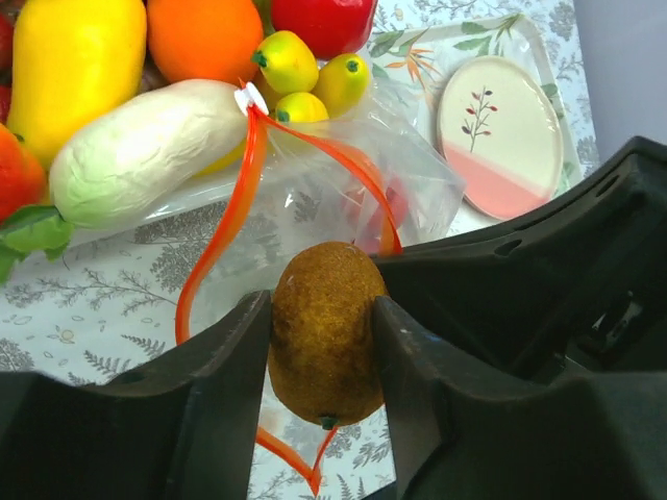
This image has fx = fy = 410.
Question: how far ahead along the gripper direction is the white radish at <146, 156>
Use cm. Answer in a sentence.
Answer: Counting only the direction the gripper points, the white radish at <146, 156> is ahead of the jaw tips by 9.1 cm.

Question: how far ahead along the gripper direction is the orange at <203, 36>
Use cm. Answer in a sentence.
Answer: Counting only the direction the gripper points, the orange at <203, 36> is ahead of the jaw tips by 17.0 cm.

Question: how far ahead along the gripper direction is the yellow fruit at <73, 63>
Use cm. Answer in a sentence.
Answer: Counting only the direction the gripper points, the yellow fruit at <73, 63> is ahead of the jaw tips by 13.4 cm.

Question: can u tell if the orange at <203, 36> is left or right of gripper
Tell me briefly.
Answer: The orange at <203, 36> is positioned to the gripper's left.

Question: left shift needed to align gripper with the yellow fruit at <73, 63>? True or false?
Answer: true

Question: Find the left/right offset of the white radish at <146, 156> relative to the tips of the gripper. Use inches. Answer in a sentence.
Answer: Centering the tool tip on the white radish at <146, 156> calls for a sideways translation of 3.6 in left.

